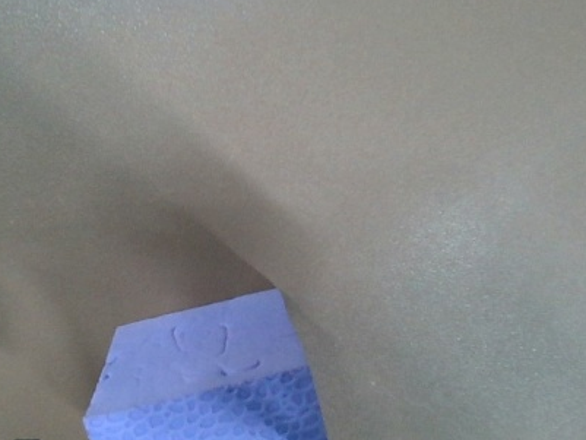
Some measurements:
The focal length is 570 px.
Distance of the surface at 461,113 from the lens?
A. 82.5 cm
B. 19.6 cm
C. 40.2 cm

B.

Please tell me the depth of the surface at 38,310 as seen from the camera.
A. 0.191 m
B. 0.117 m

A.

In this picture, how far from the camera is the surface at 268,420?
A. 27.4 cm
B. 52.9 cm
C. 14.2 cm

C.

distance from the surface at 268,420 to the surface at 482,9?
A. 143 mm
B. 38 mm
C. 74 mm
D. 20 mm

A.

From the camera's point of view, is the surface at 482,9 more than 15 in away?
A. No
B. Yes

A.

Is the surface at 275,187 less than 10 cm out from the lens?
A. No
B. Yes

A.

